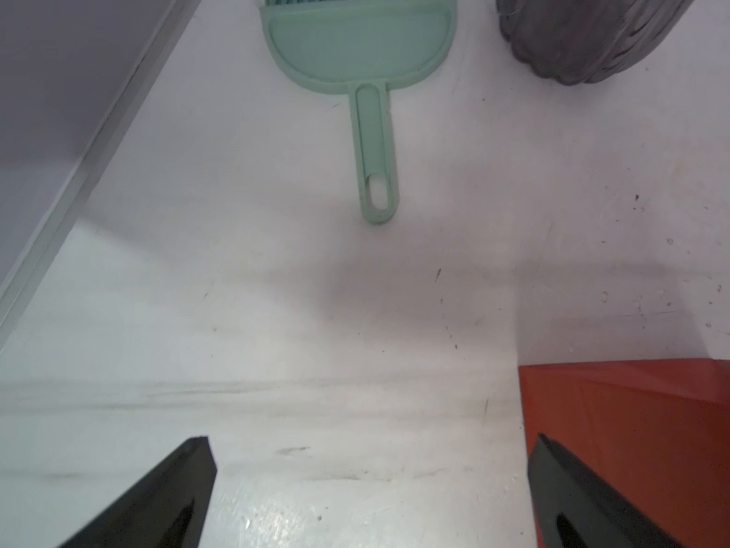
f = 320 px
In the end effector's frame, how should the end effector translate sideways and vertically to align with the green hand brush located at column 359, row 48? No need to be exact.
2 centimetres to the left, 12 centimetres up
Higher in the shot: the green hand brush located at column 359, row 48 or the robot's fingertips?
the green hand brush located at column 359, row 48
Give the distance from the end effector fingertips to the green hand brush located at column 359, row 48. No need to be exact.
21 centimetres
